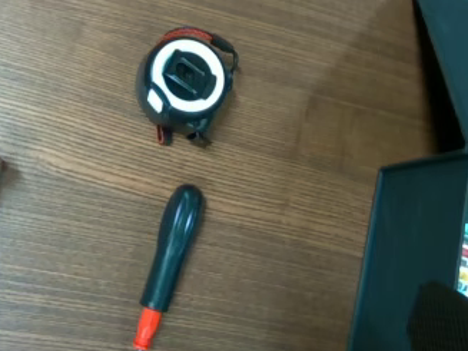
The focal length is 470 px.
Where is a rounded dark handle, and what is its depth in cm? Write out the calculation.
Location: (182, 217)
Endpoints: (152, 307), (192, 186)
Size in pixels = √((192 - 152)² + (307 - 186)²) = 127 px
Actual size ≈ 7.4 cm
Depth = focal length · actual size / size in pixels = 470 · 7.4 / 127 = 27.4 cm
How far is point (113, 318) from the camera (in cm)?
27.7
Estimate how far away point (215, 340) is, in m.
0.289
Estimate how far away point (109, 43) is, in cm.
30.6
